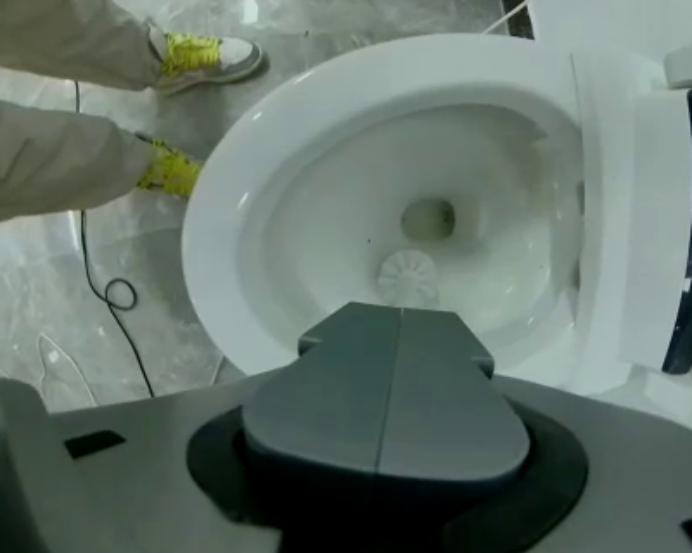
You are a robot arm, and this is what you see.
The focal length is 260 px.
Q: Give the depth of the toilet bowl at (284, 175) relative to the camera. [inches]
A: 7.5in
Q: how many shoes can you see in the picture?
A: two shoes
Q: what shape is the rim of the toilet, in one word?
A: oval
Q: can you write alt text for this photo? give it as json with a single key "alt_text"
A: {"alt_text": "view from above a grey gripper over an open white toilet, with a person standing beside it on a shiny grey floor"}
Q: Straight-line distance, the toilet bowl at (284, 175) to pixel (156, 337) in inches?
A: 27.5in
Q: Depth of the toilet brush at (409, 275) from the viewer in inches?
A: 15.5in
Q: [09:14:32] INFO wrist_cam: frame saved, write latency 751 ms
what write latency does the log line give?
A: the log line gives a write latency of 751 ms.
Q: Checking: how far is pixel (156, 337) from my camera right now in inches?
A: 25.6in
